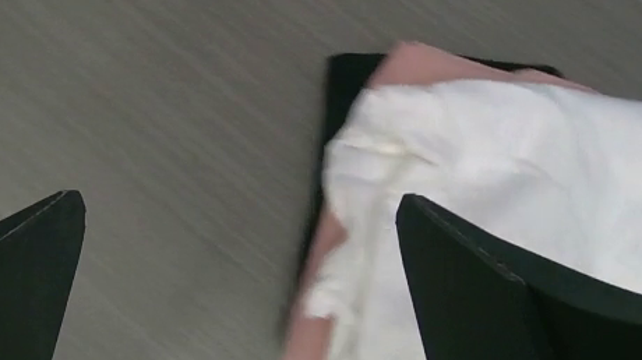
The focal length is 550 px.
[request] Approach-axis distance from fingertips to the white cloth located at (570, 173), please. No need to be exact.
[reply] 13 centimetres more.
[request] sideways offset the white cloth vs gripper
No need to be exact.
[reply] About 21 centimetres right, I think.
